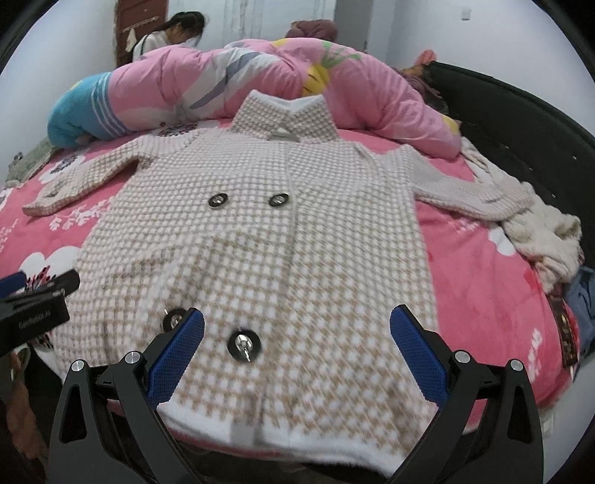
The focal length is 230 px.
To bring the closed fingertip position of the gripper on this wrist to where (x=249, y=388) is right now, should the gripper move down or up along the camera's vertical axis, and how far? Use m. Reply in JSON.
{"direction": "down", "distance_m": 0.066}

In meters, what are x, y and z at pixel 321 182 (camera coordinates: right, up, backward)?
(0.041, 0.093, -0.325)

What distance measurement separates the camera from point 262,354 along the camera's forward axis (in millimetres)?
157

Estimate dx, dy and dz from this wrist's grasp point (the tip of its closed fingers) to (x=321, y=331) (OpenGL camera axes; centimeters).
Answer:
(2.1, -3.1, -4.1)

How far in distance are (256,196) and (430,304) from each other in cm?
22.9

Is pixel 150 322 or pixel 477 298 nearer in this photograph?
pixel 150 322

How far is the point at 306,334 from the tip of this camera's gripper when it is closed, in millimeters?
51

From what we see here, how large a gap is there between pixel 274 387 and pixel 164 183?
298 millimetres

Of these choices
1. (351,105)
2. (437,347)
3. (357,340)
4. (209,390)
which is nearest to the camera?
(437,347)

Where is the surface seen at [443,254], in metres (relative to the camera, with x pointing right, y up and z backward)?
(0.208, -0.012, -0.271)

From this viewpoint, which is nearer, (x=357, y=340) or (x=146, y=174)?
(x=357, y=340)

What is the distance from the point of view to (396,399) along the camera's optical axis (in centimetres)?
13.8

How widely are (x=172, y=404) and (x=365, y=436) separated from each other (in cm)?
14.3

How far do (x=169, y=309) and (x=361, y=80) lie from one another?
0.663 meters

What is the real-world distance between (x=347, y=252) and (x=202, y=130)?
45.6cm

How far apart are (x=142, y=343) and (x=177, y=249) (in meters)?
0.094

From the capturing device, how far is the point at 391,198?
292mm

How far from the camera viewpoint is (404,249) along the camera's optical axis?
0.227 m

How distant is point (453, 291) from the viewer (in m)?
0.226

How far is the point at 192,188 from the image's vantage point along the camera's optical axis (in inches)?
11.14

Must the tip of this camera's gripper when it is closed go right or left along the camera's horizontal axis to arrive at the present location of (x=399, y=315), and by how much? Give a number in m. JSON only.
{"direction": "right", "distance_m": 0.049}

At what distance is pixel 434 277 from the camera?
9.49 inches

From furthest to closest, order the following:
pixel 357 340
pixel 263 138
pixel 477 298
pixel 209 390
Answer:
pixel 263 138 > pixel 477 298 > pixel 357 340 > pixel 209 390

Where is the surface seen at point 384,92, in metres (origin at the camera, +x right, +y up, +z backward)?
(0.255, 0.430, -0.503)

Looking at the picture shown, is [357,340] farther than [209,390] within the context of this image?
Yes

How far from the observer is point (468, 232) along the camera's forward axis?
12.40 inches

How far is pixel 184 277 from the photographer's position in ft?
0.598
